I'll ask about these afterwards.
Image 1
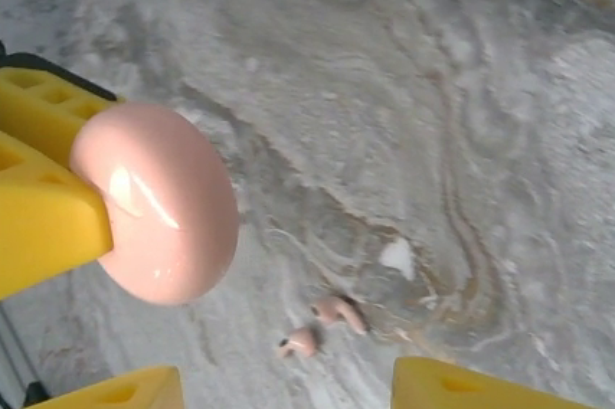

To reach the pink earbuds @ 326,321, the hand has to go right.
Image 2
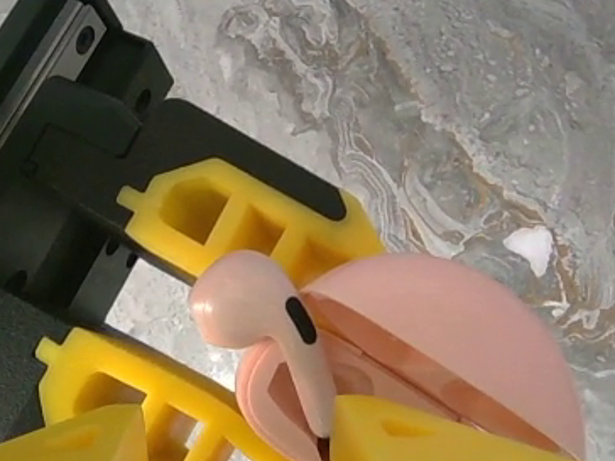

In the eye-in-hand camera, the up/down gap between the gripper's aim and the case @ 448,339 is 0.5 in up.
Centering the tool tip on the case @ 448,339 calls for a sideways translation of 1.2 in to the right.
